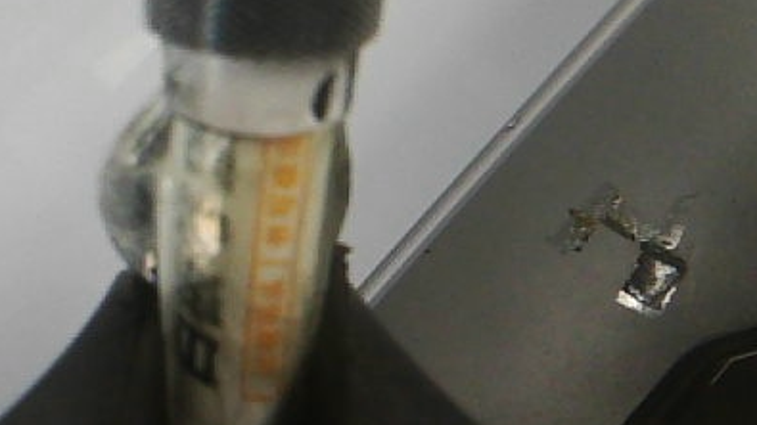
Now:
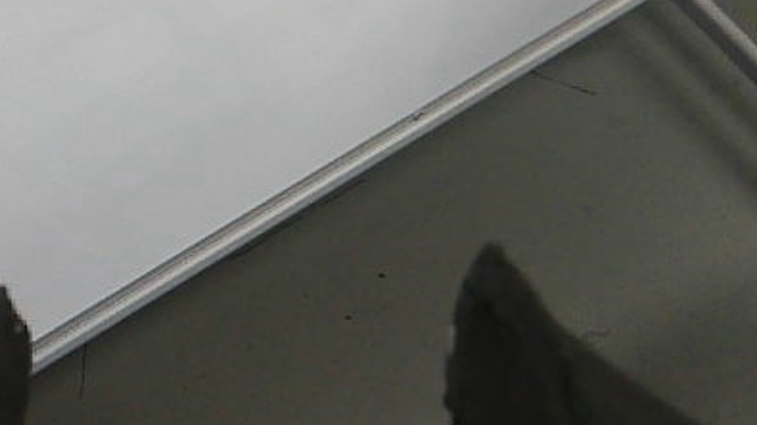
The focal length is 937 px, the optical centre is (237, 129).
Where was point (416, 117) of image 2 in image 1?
[507, 126]
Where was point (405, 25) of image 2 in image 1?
[476, 39]
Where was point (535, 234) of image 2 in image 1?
[597, 112]
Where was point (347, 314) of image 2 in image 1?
[426, 249]
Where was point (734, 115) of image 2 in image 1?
out of view
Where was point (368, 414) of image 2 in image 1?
[475, 344]
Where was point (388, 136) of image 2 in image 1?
[481, 158]
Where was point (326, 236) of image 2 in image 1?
hidden
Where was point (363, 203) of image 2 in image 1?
hidden
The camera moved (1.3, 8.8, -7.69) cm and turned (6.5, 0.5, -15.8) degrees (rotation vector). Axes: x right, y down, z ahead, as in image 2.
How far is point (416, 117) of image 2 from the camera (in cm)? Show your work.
Match in image 1: (507, 126)
Lens distortion: small
Corrected for the turn = (507, 126) rotated by (-6.5, -0.5, 15.8) degrees = (477, 305)
Parallax in y = 305 − 117 = 188 px
Pixels from centre = 305 − 129 = 176 px
Depth = (focal length × move down − pixels from centre × move ahead) / parallax = (937 × 8.8 − 176 × (-7.69)) / 188 = (8245.6 − (-1353.44)) / 188 = 9599.04 / 188 = 51.1 cm
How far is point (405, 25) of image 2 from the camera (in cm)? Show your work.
Match in image 1: (476, 39)
Lens distortion: small
Corrected for the turn = (476, 39) rotated by (-6.5, -0.5, 15.8) degrees = (468, 211)
Parallax in y = 211 − 25 = 186 px
Pixels from centre = 211 − 129 = 82 px
Depth = (focal length × move down − pixels from centre × move ahead) / parallax = (937 × 8.8 − 82 × (-7.69)) / 186 = (8245.6 − (-630.58)) / 186 = 8876.18 / 186 = 47.7 cm
